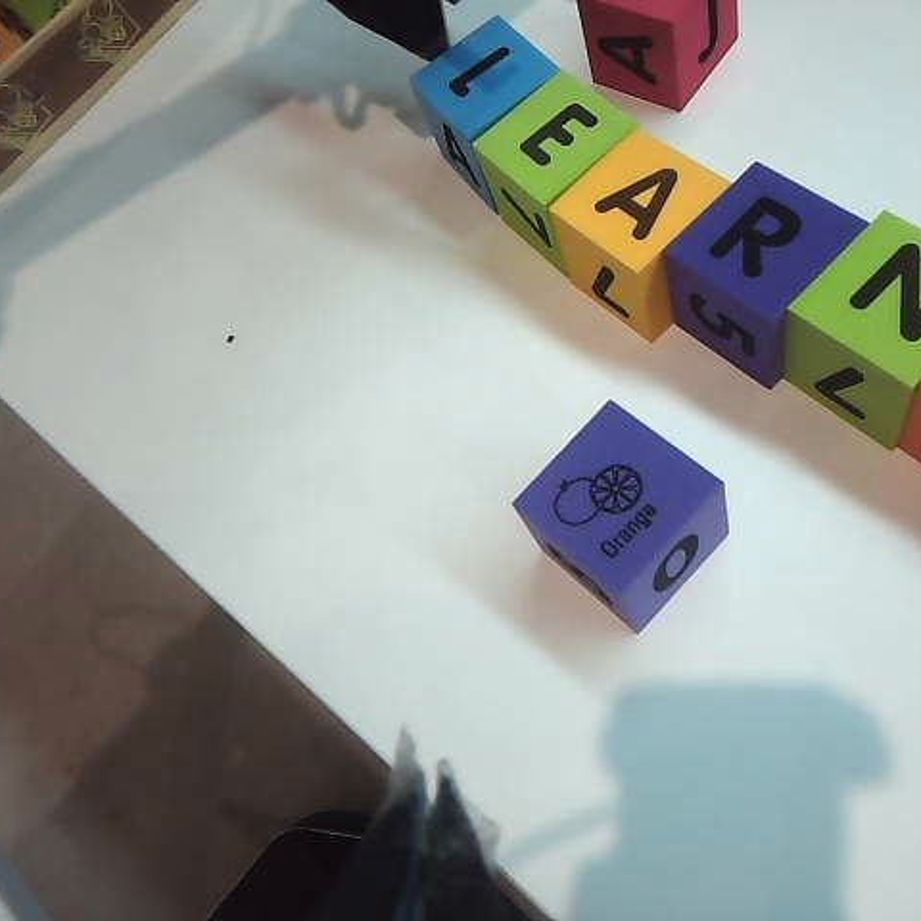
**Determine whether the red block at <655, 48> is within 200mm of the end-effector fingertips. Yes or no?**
No

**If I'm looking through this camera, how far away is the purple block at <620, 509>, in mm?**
292

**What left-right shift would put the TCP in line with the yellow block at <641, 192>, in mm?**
right: 55

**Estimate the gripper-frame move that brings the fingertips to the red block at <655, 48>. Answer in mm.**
right: 66; up: 33; forward: 365

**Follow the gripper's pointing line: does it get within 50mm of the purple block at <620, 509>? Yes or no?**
No

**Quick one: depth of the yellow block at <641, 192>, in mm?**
341

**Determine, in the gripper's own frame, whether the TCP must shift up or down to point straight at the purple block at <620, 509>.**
down

